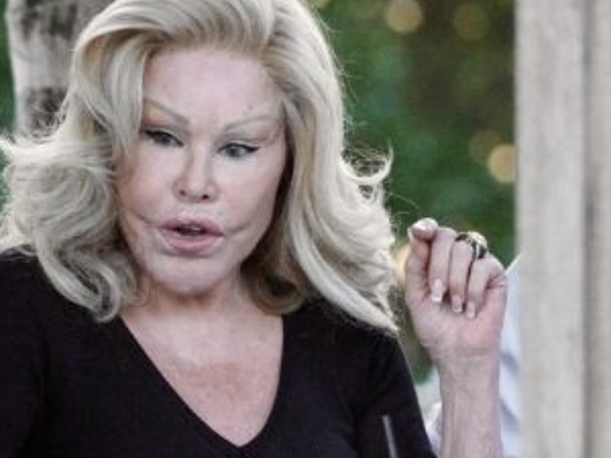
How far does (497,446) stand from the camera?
8463mm

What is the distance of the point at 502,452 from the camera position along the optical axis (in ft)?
27.6

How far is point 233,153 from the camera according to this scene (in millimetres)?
8502

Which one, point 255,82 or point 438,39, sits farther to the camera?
point 438,39

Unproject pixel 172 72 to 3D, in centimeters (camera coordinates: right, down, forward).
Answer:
(-19, -22, 850)

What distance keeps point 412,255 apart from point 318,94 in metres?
0.38

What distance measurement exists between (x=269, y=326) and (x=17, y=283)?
1.50 ft

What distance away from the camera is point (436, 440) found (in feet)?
31.7

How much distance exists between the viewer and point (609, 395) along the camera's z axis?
4734 mm

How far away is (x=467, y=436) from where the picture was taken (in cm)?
844

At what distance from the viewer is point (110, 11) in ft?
28.2

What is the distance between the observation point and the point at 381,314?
8.88m

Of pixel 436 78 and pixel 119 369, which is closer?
pixel 119 369

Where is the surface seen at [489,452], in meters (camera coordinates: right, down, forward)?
(0.26, 0.31, 8.42)

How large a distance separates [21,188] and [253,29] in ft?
1.32

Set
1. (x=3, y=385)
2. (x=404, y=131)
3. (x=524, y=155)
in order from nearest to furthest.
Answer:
(x=524, y=155) → (x=3, y=385) → (x=404, y=131)

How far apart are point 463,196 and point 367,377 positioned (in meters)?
25.0

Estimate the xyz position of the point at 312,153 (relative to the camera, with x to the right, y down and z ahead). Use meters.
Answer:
(0.01, -0.11, 8.73)

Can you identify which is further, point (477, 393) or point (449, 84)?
point (449, 84)

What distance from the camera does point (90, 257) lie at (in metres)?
8.46

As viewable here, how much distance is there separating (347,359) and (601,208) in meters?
4.04

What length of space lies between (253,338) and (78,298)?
36 centimetres

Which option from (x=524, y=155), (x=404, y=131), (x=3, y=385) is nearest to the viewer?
(x=524, y=155)
